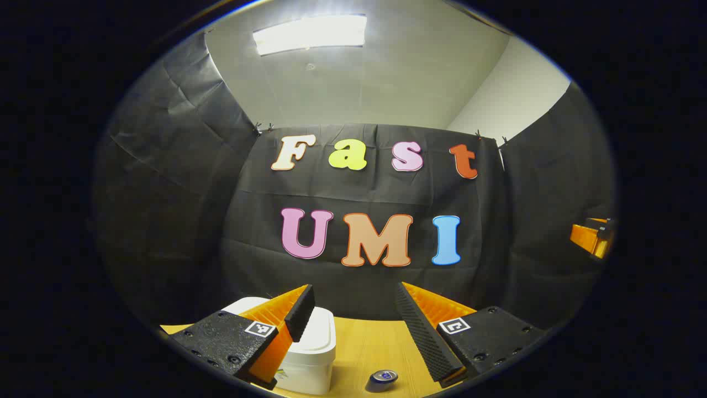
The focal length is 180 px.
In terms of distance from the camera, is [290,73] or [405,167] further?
[290,73]

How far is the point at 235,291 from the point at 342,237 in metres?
0.865

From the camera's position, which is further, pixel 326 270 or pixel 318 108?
pixel 318 108

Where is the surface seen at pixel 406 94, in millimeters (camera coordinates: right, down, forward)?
(624, -1408, 1633)

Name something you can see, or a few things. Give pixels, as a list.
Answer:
- wooden desktop (364, 348)

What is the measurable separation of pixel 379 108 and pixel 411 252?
198.9cm

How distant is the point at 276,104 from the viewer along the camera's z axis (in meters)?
1.937

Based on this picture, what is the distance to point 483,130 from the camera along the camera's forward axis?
1285mm

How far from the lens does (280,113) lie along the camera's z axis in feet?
6.870

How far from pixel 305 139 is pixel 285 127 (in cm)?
27.5

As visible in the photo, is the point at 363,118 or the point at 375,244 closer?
the point at 375,244

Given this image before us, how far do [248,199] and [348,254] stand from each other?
0.720 m

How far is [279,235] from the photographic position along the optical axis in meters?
0.892

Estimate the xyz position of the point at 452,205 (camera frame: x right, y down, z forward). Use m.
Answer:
(0.524, 0.032, 0.814)

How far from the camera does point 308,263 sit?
0.833m

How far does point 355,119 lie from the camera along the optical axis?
218.9 centimetres

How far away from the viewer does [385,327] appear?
0.564m

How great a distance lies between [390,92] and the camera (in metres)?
1.644
